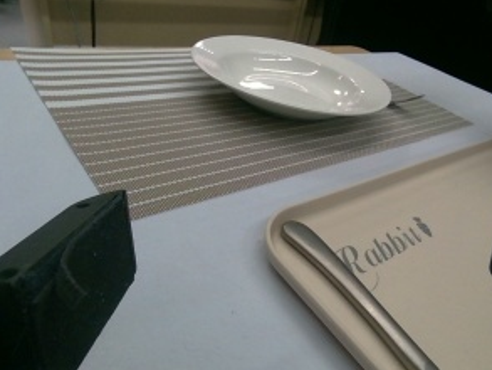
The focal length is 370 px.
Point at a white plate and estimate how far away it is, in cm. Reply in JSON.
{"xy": [304, 83], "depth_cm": 43.9}
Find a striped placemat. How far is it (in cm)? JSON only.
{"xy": [170, 142], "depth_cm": 28.6}
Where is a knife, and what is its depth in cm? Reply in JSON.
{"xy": [301, 237], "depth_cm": 21.5}
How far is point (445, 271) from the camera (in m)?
0.227
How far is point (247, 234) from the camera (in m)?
0.221
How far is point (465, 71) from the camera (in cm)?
113.2
